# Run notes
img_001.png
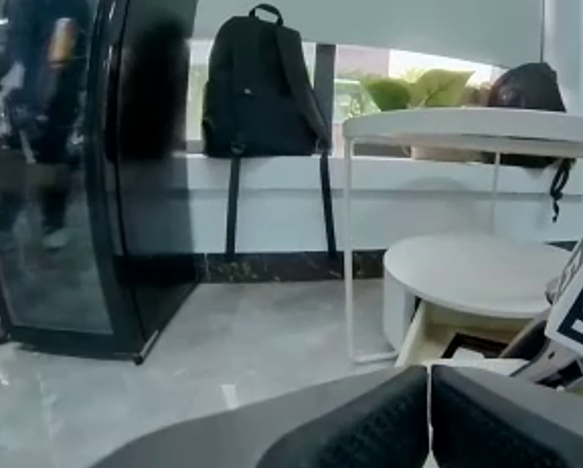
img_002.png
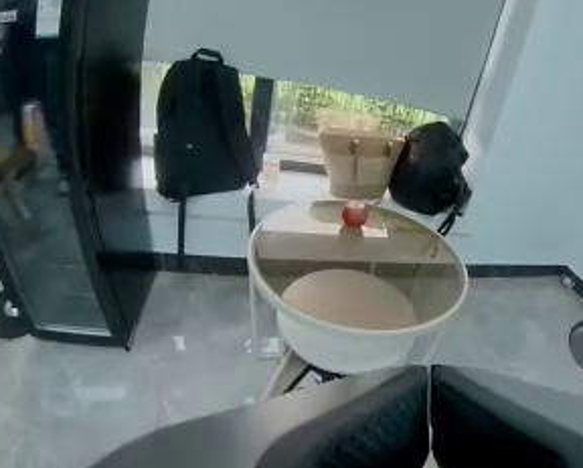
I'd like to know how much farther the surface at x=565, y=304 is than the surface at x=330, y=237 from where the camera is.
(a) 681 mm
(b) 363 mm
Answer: (b)
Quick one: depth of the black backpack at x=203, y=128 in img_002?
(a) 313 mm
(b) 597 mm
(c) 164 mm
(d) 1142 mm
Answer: (d)
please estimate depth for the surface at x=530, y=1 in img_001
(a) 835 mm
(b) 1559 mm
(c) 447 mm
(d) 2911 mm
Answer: (a)
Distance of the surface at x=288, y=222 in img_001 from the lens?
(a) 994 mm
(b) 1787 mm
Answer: (a)
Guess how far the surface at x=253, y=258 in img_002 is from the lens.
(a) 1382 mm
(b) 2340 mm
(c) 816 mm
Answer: (c)
